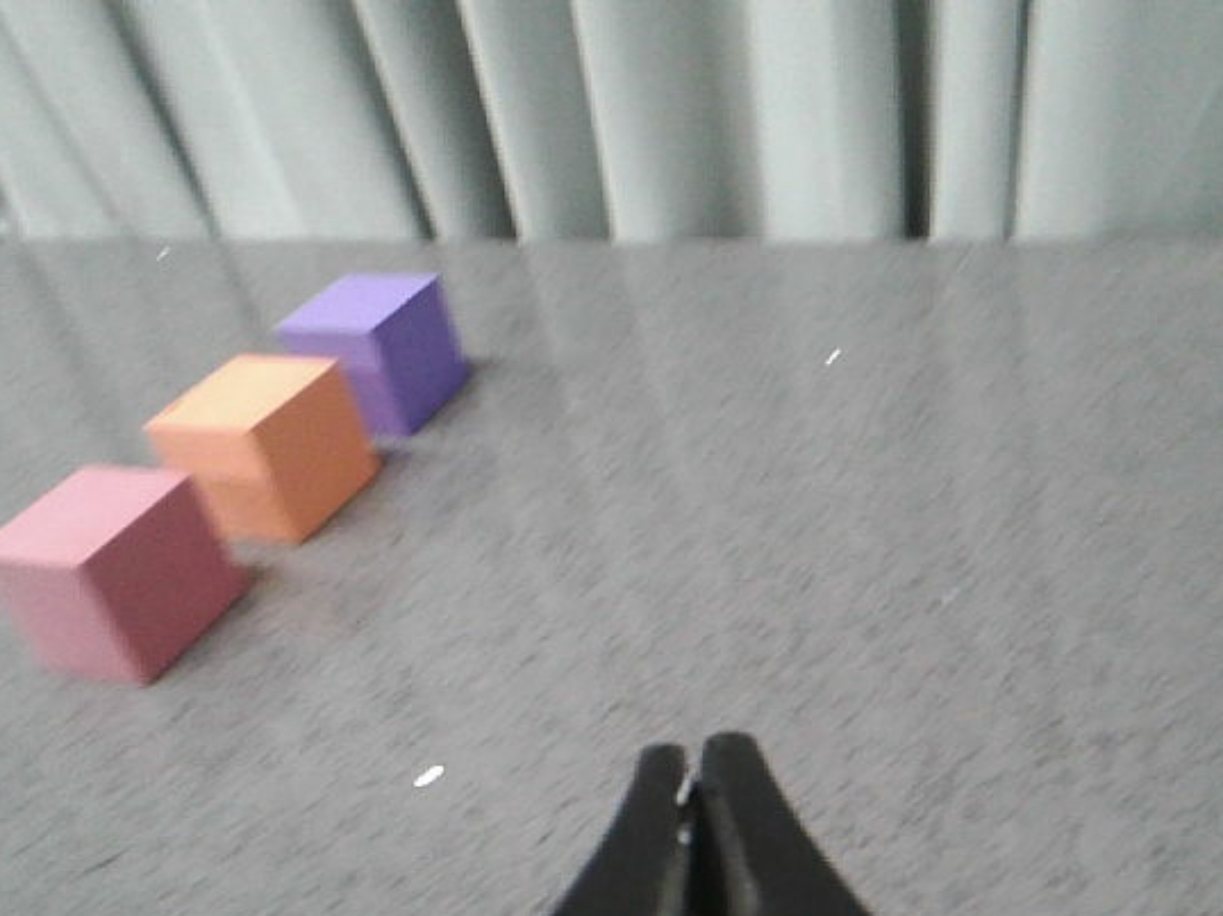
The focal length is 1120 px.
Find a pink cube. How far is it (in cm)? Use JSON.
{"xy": [114, 573], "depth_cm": 41.8}
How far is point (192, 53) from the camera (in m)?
0.81
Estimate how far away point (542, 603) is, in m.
0.43
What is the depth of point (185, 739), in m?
0.41
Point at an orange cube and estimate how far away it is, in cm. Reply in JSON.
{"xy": [271, 437], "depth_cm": 47.8}
